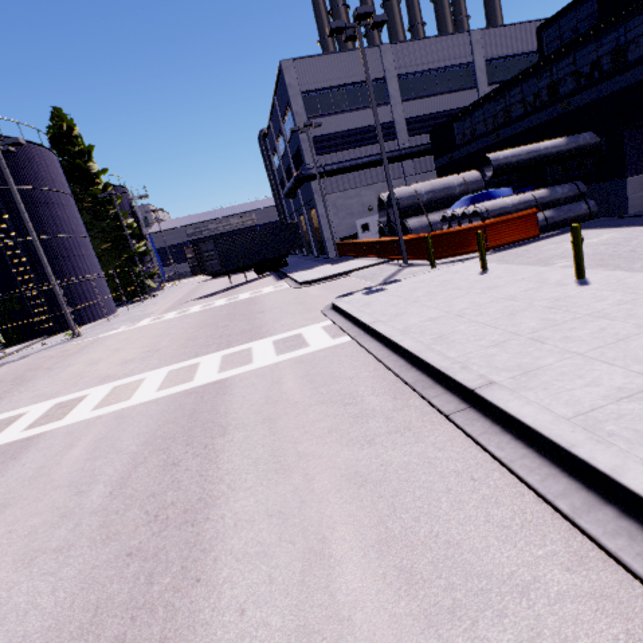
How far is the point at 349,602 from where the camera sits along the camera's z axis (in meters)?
3.05

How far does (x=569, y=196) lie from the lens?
761 inches

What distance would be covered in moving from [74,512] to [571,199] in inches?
859

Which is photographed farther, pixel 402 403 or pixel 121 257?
pixel 121 257

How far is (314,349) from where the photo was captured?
10.1m

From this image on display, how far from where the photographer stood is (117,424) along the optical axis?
27.9 ft

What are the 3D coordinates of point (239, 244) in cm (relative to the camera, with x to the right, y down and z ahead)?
(-603, -574, 3367)

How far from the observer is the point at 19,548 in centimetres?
510

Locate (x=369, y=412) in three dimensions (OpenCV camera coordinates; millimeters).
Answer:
(709, 1307, 6021)

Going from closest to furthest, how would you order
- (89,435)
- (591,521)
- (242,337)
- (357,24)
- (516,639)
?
(516,639) → (591,521) → (89,435) → (242,337) → (357,24)

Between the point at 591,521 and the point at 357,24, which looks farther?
the point at 357,24

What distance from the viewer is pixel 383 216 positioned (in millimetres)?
28394

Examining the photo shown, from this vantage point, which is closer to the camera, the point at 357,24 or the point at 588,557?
the point at 588,557

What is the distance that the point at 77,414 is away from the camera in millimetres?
10006

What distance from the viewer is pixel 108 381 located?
12.4 m

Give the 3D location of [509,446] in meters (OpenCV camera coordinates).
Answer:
(1.94, 1.29, 4.19)

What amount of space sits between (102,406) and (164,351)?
15.9ft

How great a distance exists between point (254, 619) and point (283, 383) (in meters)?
5.25

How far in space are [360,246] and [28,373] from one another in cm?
1896

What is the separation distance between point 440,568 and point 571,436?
5.64 ft

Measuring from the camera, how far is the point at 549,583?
270 cm

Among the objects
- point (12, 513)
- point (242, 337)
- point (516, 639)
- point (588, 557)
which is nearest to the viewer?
point (516, 639)

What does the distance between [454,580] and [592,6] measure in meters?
27.5
